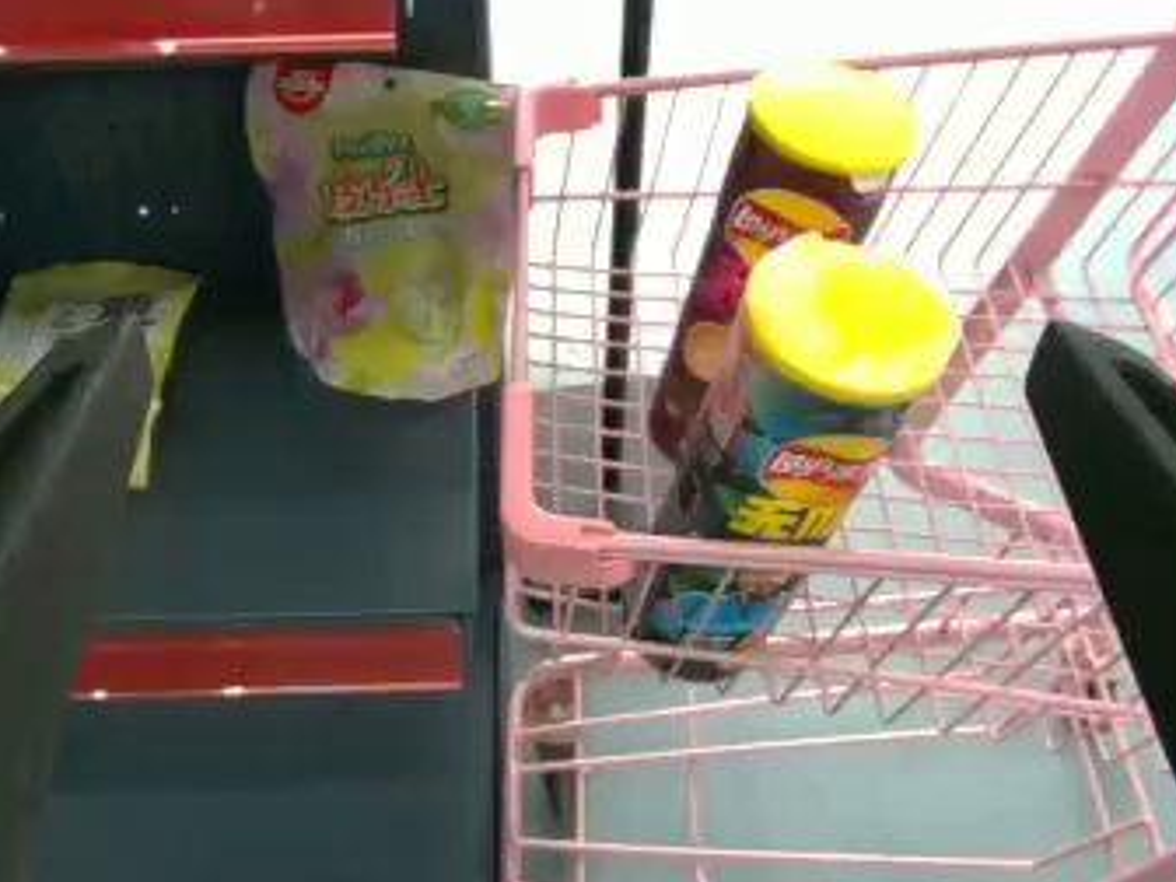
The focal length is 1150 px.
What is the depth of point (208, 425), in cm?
75.0
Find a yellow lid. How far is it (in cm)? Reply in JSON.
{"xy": [855, 327], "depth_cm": 36.4}
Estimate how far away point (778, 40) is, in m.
2.102
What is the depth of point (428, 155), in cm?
68.0
